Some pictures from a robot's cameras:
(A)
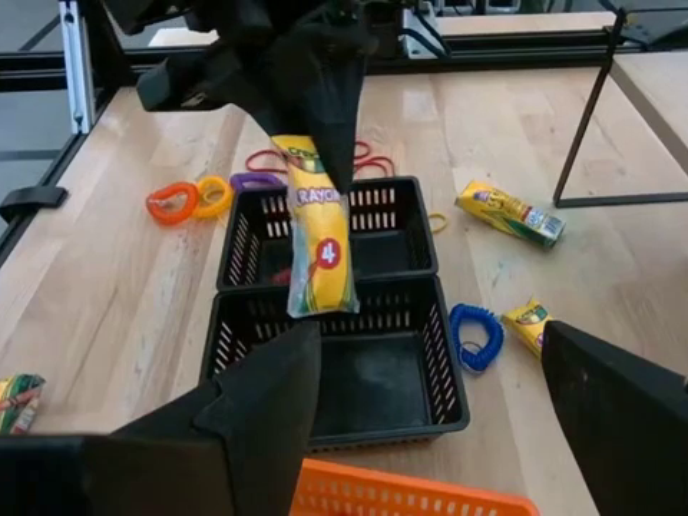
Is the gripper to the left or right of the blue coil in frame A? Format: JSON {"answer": "left"}
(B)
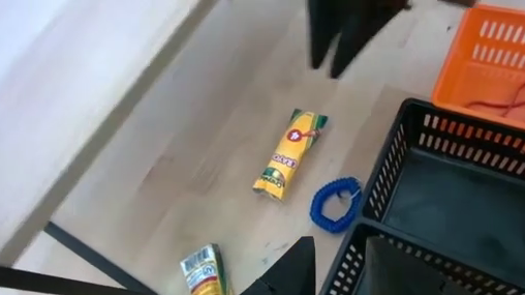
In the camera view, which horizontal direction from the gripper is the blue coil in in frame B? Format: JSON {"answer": "right"}
